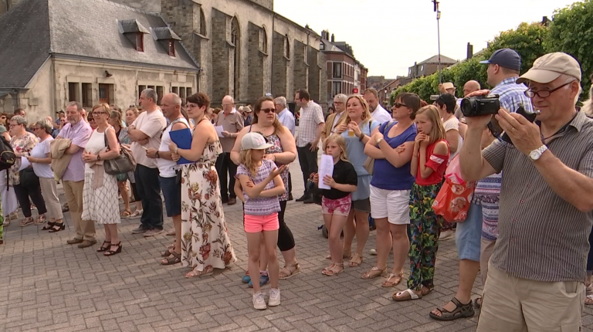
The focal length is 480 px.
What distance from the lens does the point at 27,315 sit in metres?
4.80

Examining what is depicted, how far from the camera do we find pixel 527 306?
2447mm

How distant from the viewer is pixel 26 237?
8078 mm

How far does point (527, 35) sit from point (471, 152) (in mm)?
32700

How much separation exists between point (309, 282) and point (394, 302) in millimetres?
1075

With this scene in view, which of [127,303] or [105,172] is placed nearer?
[127,303]

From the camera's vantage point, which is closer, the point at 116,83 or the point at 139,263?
the point at 139,263

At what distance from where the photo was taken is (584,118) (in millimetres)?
2320

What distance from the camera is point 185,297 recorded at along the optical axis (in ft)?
17.1

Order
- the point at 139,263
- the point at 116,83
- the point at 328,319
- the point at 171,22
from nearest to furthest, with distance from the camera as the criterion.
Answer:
1. the point at 328,319
2. the point at 139,263
3. the point at 116,83
4. the point at 171,22

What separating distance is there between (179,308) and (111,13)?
2764 centimetres

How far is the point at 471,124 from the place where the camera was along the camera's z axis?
246cm

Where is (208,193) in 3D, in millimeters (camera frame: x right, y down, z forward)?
(-1090, 338, 5949)

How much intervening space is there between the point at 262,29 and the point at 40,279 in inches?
1718

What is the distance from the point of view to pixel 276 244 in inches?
194

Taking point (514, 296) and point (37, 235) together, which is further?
point (37, 235)

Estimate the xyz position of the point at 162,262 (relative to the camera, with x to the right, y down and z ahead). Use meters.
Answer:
(-1.77, 1.27, 6.39)

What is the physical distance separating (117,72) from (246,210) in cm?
2381

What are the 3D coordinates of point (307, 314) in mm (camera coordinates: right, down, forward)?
(109, 1443, 4684)

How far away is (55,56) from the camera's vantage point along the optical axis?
2209 centimetres

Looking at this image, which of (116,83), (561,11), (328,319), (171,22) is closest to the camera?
(328,319)

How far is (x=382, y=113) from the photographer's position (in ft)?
24.4

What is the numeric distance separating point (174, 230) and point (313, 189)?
327 cm
